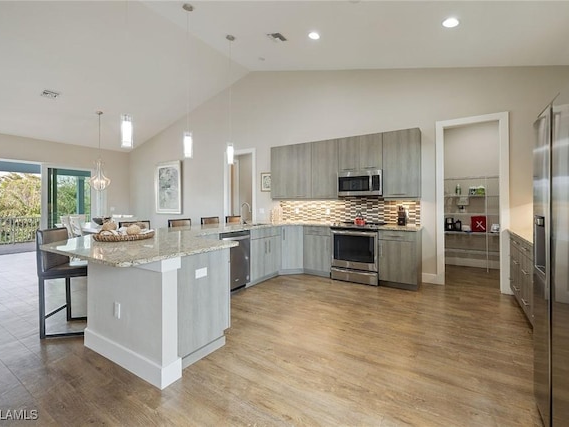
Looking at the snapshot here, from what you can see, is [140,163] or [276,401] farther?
[140,163]

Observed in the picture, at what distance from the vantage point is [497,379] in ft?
6.44

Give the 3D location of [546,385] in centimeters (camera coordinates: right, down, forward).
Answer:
(138, 91, 147)

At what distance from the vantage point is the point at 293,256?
4.98m

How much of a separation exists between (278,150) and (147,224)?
283 cm

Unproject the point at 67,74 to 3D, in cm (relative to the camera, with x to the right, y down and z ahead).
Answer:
(-382, -245, 502)

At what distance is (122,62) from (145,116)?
1946 millimetres

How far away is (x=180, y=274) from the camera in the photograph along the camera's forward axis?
82.6 inches

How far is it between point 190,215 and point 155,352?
5.54m

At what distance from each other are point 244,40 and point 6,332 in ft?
15.2

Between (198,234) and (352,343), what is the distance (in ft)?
6.56

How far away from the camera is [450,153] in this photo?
5909 mm

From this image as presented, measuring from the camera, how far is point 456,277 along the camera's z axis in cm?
476

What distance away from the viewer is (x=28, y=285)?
4.37 metres

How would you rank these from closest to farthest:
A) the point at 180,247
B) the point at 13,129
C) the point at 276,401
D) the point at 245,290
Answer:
the point at 276,401, the point at 180,247, the point at 245,290, the point at 13,129

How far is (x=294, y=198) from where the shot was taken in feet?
17.5

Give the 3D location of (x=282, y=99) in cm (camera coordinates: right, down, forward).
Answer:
(-4, -230, 568)

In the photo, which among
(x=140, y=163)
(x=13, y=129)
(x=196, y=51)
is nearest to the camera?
(x=196, y=51)

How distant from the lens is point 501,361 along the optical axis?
2188 mm

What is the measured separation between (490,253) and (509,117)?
2.83 meters

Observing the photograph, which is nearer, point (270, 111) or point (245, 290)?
point (245, 290)

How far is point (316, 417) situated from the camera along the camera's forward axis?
1.64m

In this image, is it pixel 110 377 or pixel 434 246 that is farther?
pixel 434 246
